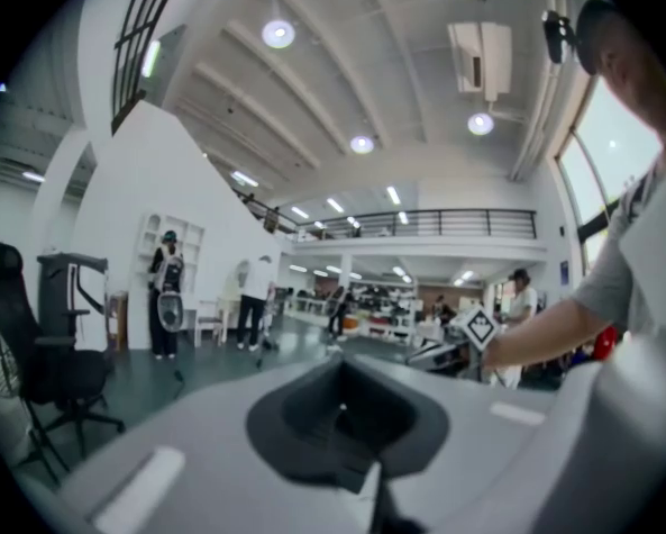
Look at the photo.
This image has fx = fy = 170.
range to point (373,123) ... 402cm
sensor-to-point (185,333) distance ... 231cm
point (429,180) distance to camera ... 414cm
less depth (point (257,361) vs point (401,356)) ... point (257,361)
point (358,166) observed depth ... 548cm
point (453,132) distance from lens ... 353cm
true distance point (401,356) to point (257,361) ... 266cm
